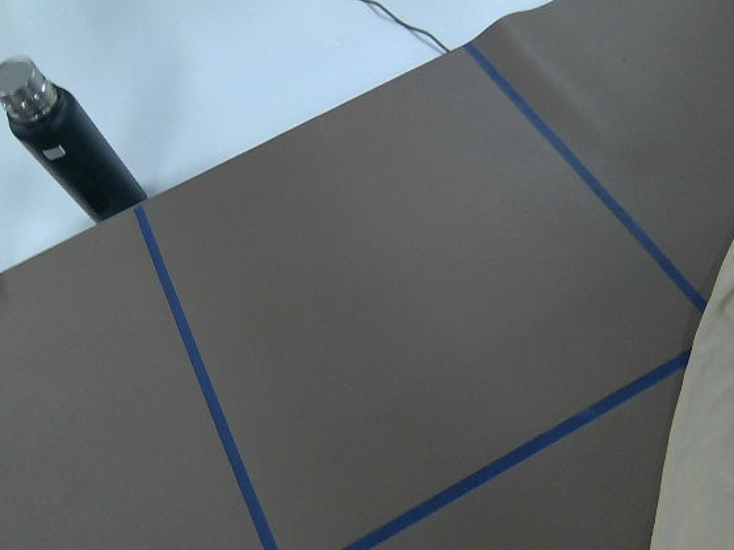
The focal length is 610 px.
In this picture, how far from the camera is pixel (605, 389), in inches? 19 inches
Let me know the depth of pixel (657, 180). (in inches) 23 inches
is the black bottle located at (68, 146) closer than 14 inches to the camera no
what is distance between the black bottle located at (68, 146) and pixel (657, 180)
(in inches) 22 inches
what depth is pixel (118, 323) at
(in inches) 23 inches
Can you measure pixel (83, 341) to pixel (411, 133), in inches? 15 inches
